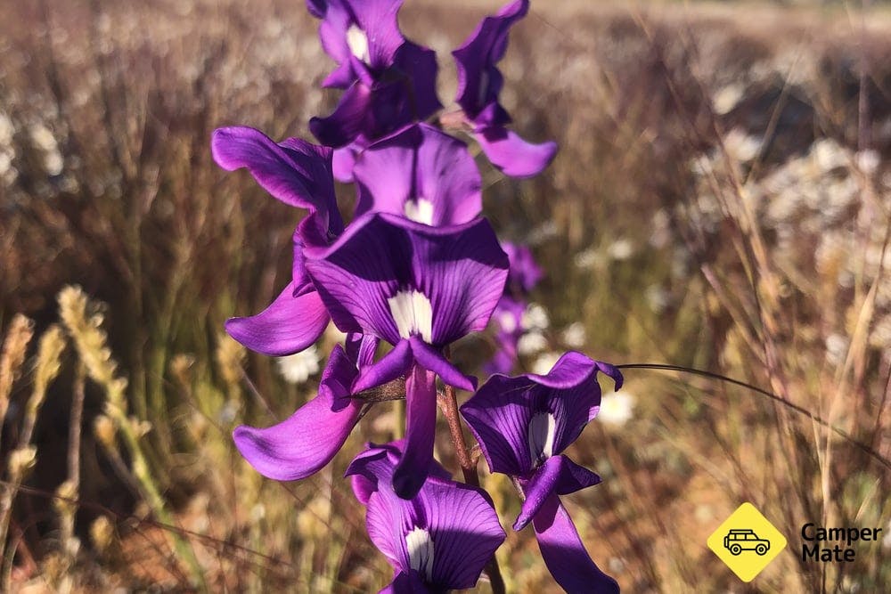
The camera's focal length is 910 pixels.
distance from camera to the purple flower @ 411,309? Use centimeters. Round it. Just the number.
11
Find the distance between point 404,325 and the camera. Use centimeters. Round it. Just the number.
11
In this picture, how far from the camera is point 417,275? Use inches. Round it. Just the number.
4
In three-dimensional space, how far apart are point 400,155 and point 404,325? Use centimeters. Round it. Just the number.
2
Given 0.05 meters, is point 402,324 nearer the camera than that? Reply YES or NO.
NO
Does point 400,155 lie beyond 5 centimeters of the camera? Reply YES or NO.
YES
